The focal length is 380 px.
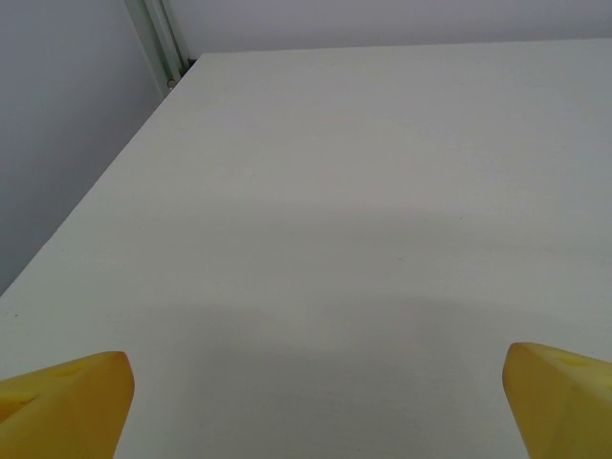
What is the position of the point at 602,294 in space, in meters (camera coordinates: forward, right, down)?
(0.188, 0.152, 0.033)

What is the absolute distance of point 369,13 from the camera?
0.410m

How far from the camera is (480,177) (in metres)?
0.259

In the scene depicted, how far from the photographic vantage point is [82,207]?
0.279 metres

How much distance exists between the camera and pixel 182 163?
305mm

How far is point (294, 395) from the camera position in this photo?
169 millimetres

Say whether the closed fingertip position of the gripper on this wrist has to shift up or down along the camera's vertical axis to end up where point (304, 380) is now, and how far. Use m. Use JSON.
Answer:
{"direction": "down", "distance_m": 0.035}

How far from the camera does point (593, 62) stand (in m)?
0.360

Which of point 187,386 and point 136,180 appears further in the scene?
point 136,180

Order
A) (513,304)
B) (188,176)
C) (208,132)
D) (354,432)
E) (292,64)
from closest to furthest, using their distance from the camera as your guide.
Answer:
(354,432) < (513,304) < (188,176) < (208,132) < (292,64)

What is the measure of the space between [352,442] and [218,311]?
94 mm

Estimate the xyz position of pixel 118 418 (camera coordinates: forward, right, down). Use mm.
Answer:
(89, -45, 45)

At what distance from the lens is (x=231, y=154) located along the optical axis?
1.012 feet

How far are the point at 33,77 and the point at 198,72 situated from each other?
0.552 ft

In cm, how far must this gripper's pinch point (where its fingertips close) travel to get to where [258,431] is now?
8.7

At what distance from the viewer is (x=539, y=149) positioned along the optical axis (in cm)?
27.4

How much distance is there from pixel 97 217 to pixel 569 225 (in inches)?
12.26

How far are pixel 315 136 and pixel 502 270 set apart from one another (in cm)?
17.9

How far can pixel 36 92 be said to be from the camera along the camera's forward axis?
32.5 cm

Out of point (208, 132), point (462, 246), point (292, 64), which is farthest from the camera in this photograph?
point (292, 64)

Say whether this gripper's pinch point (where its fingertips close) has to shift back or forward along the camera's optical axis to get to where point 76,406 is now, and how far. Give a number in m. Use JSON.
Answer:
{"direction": "back", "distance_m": 0.018}

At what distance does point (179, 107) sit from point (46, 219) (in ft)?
0.538

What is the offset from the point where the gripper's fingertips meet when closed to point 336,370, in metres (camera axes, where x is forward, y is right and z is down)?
(0.082, 0.013, 0.031)

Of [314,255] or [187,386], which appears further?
[314,255]

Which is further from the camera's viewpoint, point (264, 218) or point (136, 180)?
point (136, 180)

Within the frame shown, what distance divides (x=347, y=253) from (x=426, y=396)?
8.8 centimetres

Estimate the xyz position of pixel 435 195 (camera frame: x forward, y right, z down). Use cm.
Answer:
(25.0, 8.9, -2.3)
